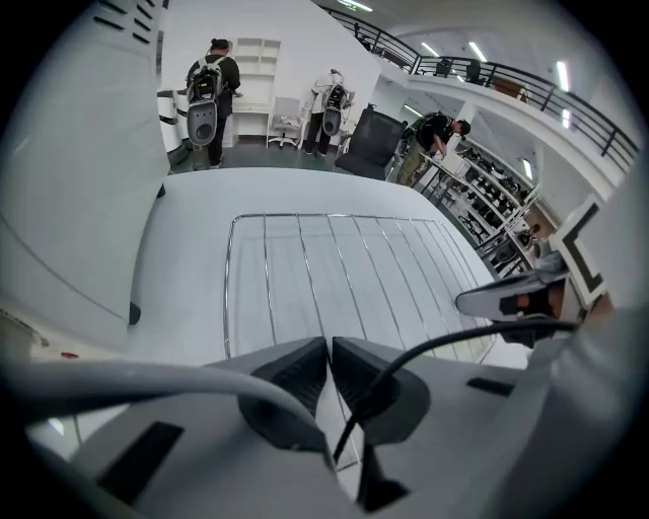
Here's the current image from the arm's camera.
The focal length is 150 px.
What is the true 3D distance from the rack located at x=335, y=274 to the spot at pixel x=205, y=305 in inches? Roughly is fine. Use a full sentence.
The actual distance between the rack located at x=335, y=274 and the spot at pixel x=205, y=305 is close to 4in.
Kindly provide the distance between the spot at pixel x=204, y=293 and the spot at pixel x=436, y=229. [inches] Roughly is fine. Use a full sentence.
The spot at pixel x=204, y=293 and the spot at pixel x=436, y=229 are 14in apart.
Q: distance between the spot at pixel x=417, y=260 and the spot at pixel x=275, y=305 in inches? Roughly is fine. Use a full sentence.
The distance of the spot at pixel x=417, y=260 from the spot at pixel x=275, y=305 is about 7in.
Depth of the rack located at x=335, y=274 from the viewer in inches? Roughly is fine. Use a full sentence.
Seen from the camera, the rack located at x=335, y=274 lies at a depth of 5in.
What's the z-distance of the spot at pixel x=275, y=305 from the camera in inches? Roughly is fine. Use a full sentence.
The distance between the lens and the spot at pixel x=275, y=305 is 4in.
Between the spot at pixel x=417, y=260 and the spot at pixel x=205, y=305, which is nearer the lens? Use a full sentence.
Of the spot at pixel x=205, y=305 and the spot at pixel x=417, y=260, the camera is closer to the spot at pixel x=205, y=305.
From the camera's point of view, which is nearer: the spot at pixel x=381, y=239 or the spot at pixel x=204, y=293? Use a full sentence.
In the depth comparison of the spot at pixel x=381, y=239 and the spot at pixel x=204, y=293, the closer one is the spot at pixel x=204, y=293.
